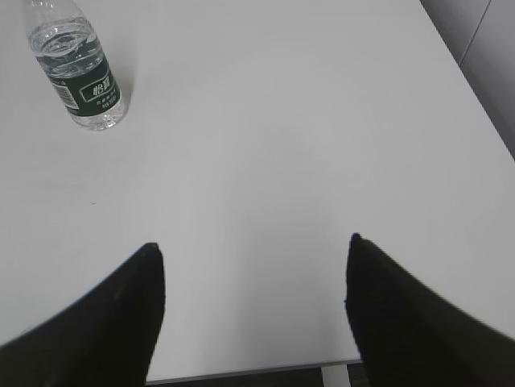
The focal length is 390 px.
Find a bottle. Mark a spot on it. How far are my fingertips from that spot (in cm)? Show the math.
Where the fingertips would meet: at (255, 261), depth: about 12.1 cm
Bottle: at (78, 72), depth: about 38.1 cm
Ahead = object depth - fingertip depth = 38.1 - 12.1 = 26.0 cm
Right of the fingertips: about -17.2 cm
Down from the fingertips: about -12.7 cm
Total distance = sqrt(ahead^2 + right^2 + down^2) = sqrt(26.0^2 + (-17.2)^2 + (-12.7)^2) = 33.7 cm
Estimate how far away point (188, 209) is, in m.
0.39
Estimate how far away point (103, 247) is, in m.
0.36
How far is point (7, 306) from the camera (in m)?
0.33
